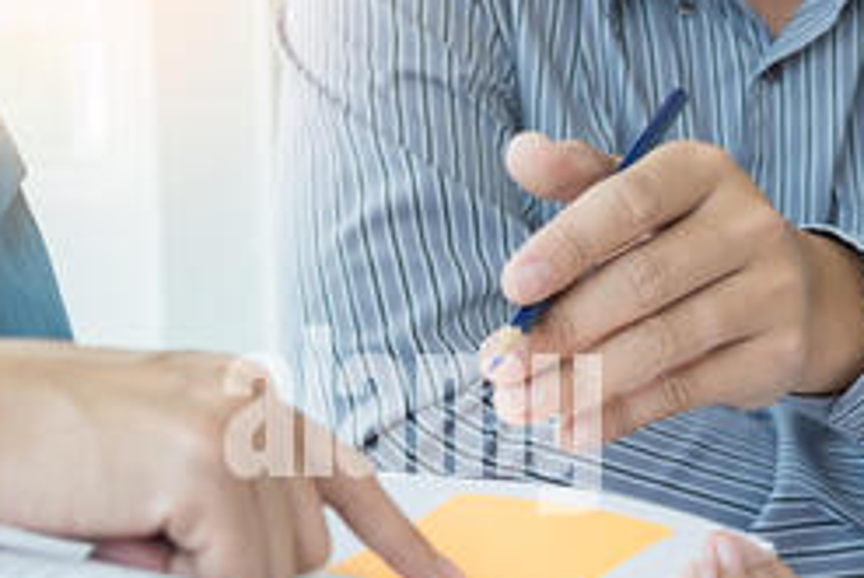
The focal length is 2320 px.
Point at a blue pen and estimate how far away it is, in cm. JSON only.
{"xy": [624, 166], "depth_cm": 84.4}
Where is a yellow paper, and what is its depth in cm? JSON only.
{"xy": [522, 548], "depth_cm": 72.6}
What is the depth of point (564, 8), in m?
1.110
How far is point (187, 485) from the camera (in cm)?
62.6
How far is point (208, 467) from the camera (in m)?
0.625
